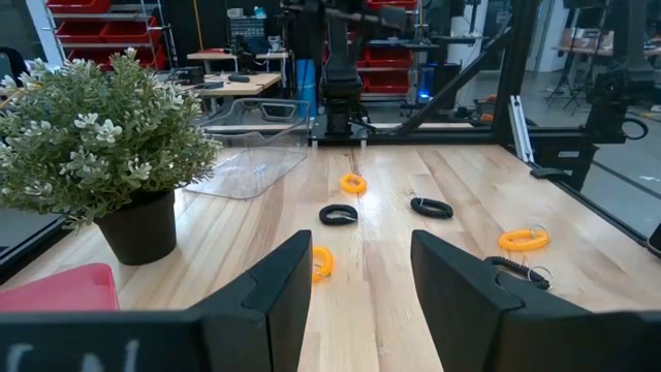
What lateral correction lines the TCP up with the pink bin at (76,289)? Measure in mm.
Roughly 223 millimeters to the left for the pink bin at (76,289).
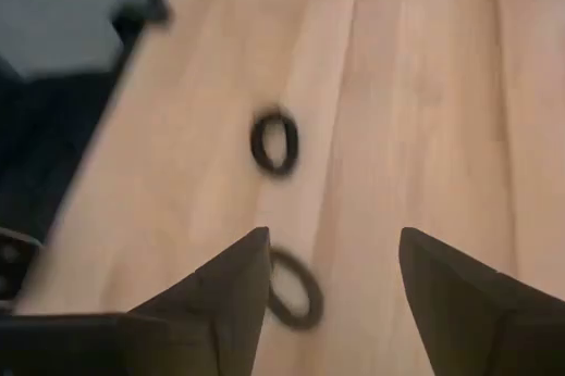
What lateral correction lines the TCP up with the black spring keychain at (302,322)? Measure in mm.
Roughly 13 millimeters to the left for the black spring keychain at (302,322).
